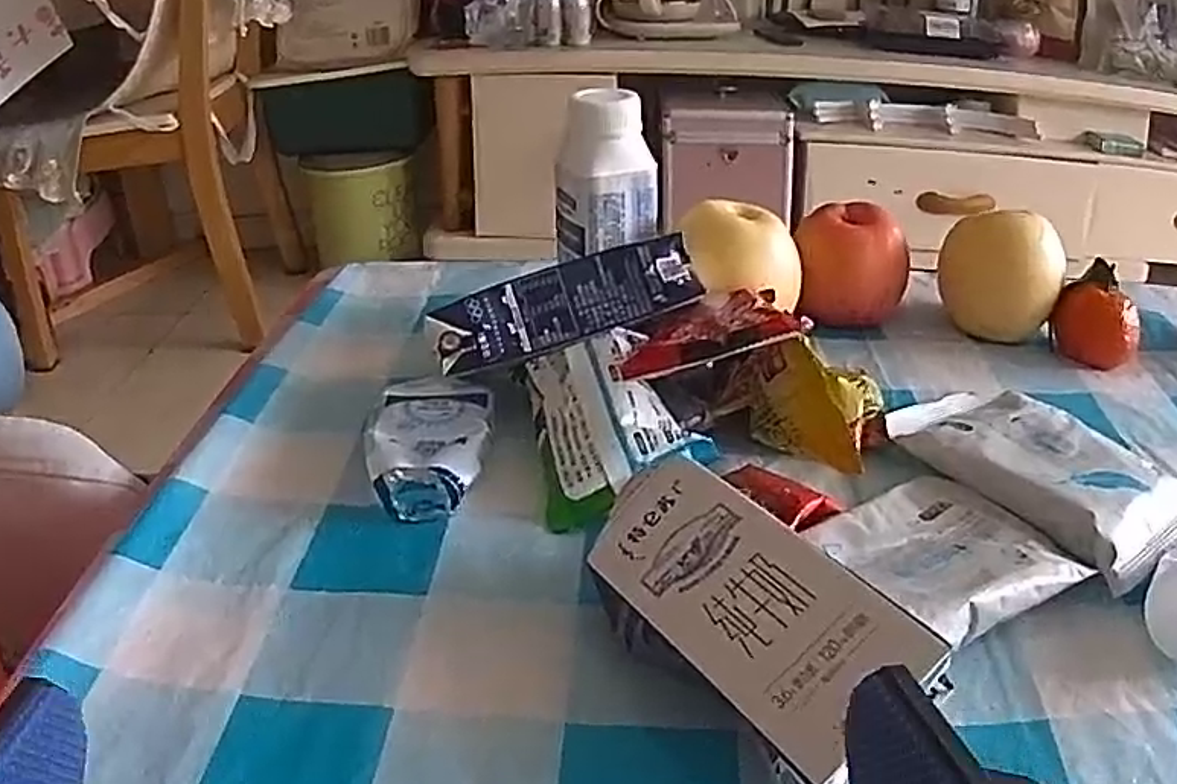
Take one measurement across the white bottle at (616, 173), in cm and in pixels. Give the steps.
Physical span ≈ 5.3 cm
Endpoints: (556, 173), (658, 173)
Span in pixels = 658 − 556 = 102 px
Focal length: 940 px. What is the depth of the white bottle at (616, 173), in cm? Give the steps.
Distance = focal length × physical span ÷ span in pixels = 940 × 5.3 ÷ 102 = 48.8 cm
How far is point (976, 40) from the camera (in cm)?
132.2
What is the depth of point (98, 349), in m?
1.656
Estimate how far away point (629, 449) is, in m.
0.386
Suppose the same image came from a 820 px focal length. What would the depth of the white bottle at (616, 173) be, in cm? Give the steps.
Distance = focal length × physical span ÷ span in pixels = 820 × 5.3 ÷ 102 = 42.6 cm
